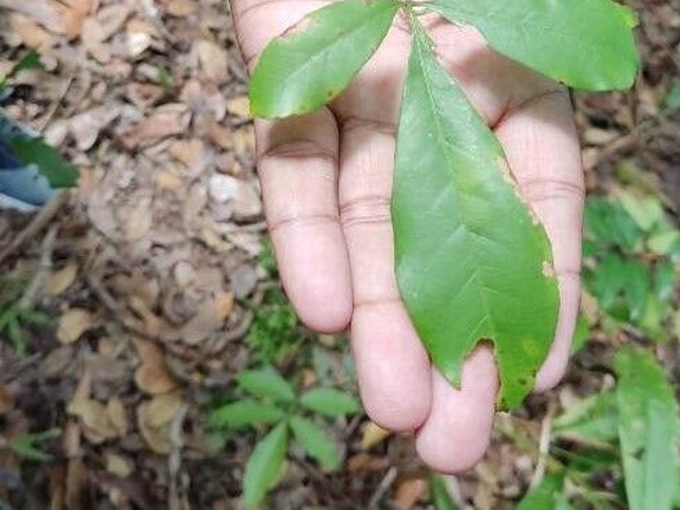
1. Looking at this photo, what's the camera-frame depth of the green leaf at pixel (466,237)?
Its depth is about 32.4 cm.
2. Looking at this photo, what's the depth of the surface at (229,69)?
Its depth is about 54.4 cm.
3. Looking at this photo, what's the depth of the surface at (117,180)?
Its depth is about 50.2 cm.
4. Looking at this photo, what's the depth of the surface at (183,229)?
Its depth is about 50.1 cm.
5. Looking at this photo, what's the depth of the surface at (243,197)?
Its depth is about 51.4 cm.
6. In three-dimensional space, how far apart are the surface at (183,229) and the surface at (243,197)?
2.6 cm or so.
